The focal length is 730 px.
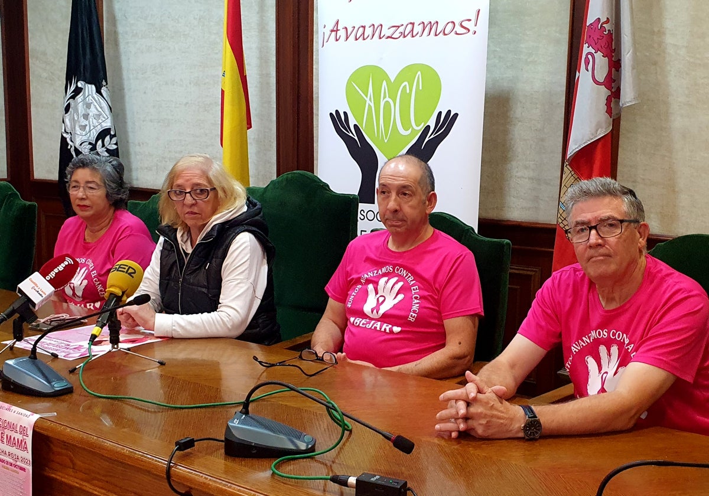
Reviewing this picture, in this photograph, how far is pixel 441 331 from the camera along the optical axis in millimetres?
2242

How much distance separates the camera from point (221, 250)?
2352mm

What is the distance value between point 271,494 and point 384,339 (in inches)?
45.1

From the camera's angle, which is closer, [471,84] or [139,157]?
[471,84]

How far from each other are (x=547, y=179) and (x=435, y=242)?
3.78 feet

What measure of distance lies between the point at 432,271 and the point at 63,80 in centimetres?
371

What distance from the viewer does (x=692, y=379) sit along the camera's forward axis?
1.54 meters

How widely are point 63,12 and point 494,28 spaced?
308 cm

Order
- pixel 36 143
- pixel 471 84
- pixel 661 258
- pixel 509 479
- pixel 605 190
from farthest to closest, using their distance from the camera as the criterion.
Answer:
1. pixel 36 143
2. pixel 471 84
3. pixel 661 258
4. pixel 605 190
5. pixel 509 479

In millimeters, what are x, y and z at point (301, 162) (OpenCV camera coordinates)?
(-289, -466, 3961)

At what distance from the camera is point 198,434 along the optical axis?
4.58ft

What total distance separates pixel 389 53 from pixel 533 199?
920mm

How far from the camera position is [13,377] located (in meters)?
1.66

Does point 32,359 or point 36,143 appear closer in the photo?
point 32,359

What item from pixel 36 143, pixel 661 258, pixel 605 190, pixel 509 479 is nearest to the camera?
pixel 509 479

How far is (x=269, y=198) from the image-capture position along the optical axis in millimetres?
2943

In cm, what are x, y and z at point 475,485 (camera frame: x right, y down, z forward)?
(20, 39, 118)

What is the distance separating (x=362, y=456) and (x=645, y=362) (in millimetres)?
651

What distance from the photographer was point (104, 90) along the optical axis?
14.3ft

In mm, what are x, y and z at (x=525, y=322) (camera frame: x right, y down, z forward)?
(438, 190, 1858)

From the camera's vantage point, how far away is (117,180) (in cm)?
297

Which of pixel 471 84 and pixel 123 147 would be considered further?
pixel 123 147

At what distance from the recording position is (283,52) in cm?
391
